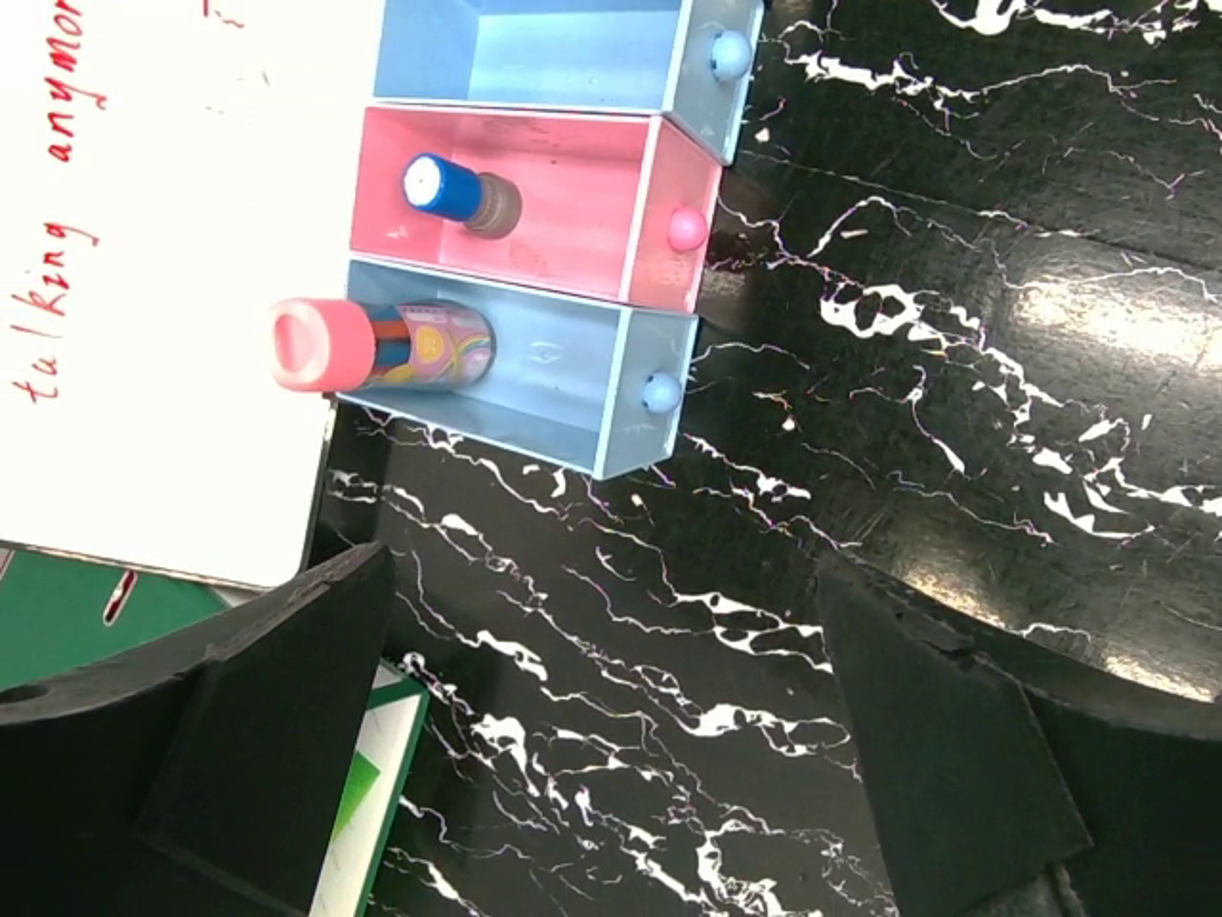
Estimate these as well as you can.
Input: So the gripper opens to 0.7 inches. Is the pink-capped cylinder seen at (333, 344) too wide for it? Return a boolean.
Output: True
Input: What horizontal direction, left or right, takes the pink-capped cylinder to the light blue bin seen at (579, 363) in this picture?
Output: right
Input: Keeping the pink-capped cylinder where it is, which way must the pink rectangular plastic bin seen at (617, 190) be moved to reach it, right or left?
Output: left
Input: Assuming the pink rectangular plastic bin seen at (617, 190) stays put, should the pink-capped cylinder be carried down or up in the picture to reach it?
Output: up
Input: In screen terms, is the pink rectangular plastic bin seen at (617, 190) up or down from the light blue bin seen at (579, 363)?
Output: up
